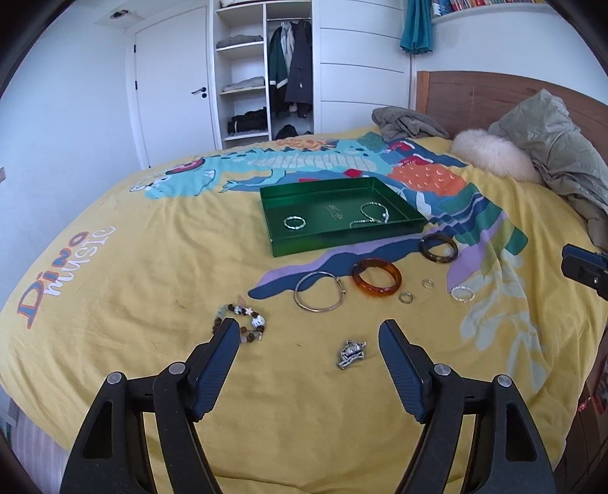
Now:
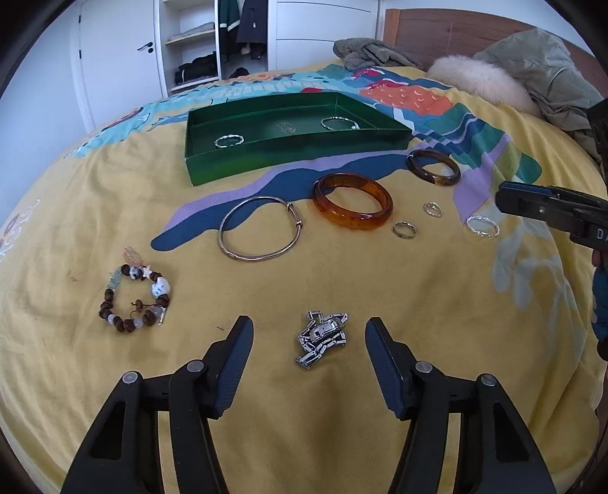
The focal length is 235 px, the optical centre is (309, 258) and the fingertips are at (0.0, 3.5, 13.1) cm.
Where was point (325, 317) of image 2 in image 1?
[354, 343]
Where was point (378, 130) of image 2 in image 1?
[400, 222]
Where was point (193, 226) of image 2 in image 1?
[277, 286]
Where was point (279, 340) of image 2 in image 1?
[328, 353]
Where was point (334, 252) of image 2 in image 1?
[362, 309]
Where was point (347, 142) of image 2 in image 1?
[378, 229]
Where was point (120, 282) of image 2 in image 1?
[225, 314]
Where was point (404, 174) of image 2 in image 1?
[415, 256]
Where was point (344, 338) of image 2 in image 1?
[363, 355]
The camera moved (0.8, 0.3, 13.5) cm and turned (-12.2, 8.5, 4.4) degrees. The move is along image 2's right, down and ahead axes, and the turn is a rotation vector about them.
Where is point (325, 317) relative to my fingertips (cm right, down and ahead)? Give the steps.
Match in image 1: (354, 343)
Lens distortion: too large to triangulate
Depth by eye ≈ 13.8 cm
Right of the camera = (x - centre x) * depth / focal length = (325 - 309) * 13.8 / 235 = 0.9 cm
Down from the camera = (y - centre y) * depth / focal length = (317 - 258) * 13.8 / 235 = 3.5 cm
Offset = (right, down, depth) - fingertips = (0.9, 3.5, 13.8) - (0.0, 3.5, 13.1) = (0.9, 0.0, 0.7) cm
Would closing now pinch that exact spot? maybe
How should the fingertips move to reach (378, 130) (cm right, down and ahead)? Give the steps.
Match in image 1: (400, 222)
Lens distortion: too large to triangulate
Depth by eye ≈ 25.9 cm
Right of the camera ≈ 8.9 cm
Down from the camera ≈ -16.4 cm
Offset = (right, down, depth) - fingertips = (8.9, -16.4, 25.9) - (0.0, 3.5, 13.1) = (8.9, -19.9, 12.8) cm
Would closing now pinch that exact spot? no
